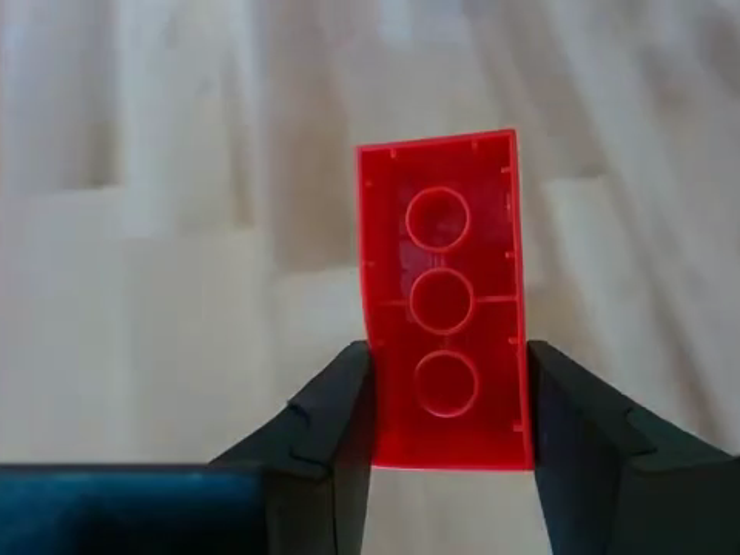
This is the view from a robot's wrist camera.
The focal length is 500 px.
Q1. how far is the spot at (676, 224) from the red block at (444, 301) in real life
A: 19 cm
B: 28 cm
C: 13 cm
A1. A

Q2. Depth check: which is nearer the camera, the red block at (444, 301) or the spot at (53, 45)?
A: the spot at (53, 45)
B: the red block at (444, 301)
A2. B

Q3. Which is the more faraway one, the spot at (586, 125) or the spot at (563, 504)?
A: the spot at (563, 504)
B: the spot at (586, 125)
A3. B

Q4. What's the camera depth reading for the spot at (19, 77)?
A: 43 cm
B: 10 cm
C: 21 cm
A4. C

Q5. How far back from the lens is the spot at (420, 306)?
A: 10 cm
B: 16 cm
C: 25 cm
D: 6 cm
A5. A

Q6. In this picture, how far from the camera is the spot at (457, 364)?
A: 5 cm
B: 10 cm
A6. B

